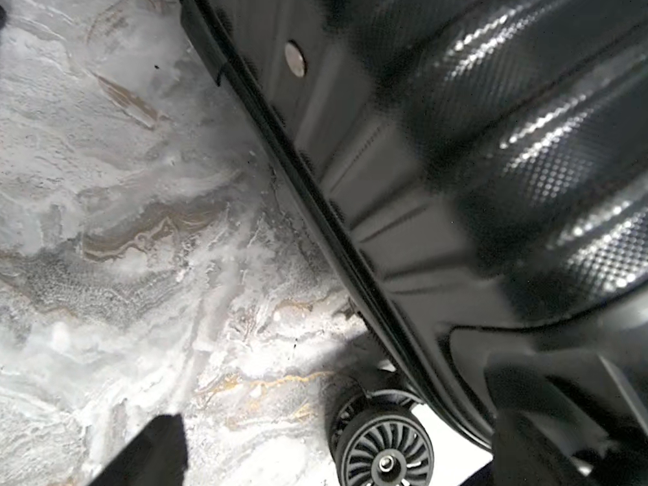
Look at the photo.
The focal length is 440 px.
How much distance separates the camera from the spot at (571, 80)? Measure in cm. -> 7.1 centimetres
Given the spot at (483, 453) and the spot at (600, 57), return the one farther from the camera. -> The spot at (483, 453)
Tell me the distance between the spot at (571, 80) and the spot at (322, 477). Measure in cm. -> 25.8 centimetres
